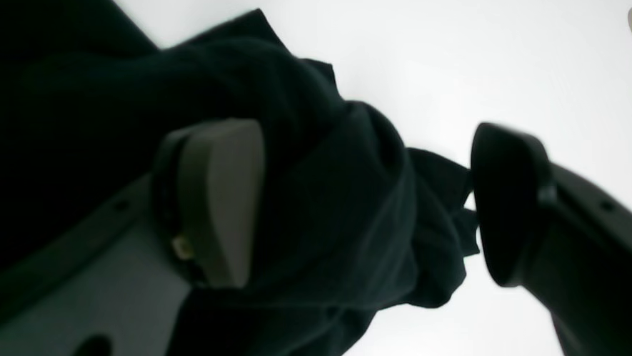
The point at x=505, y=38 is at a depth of 336 millimetres.
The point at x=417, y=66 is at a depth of 294 millimetres.
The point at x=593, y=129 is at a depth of 343 millimetres.
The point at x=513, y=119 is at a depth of 313 millimetres.
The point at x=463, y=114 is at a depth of 297 millimetres.
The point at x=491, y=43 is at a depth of 328 millimetres.
